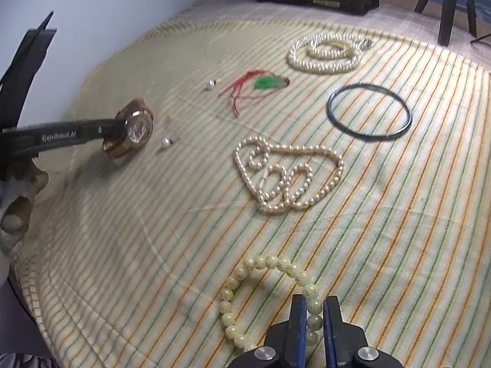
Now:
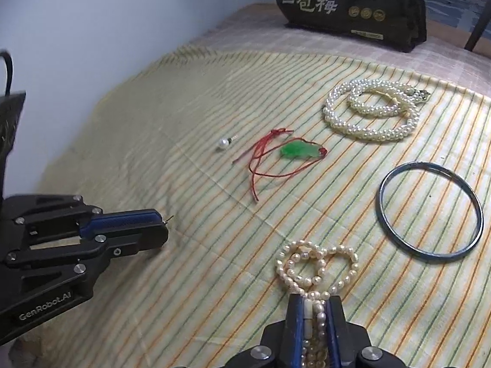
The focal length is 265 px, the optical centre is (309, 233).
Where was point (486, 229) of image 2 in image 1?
[415, 122]
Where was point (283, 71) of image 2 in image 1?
[255, 34]
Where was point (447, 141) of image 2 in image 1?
[385, 71]
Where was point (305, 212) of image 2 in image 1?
[274, 116]
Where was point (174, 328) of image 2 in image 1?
[173, 207]
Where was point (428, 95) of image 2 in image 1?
[373, 43]
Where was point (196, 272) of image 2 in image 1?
[192, 165]
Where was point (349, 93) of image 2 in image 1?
[308, 45]
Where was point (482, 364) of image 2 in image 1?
[421, 208]
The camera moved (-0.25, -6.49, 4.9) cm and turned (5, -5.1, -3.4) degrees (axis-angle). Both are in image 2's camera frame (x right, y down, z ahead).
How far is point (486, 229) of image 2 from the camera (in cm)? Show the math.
In image 1: (415, 122)
Lens distortion: too large to triangulate
Depth by eye ≈ 13.7 cm
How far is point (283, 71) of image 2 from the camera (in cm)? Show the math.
In image 1: (255, 34)
Lens distortion: too large to triangulate
Depth by eye ≈ 25.1 cm
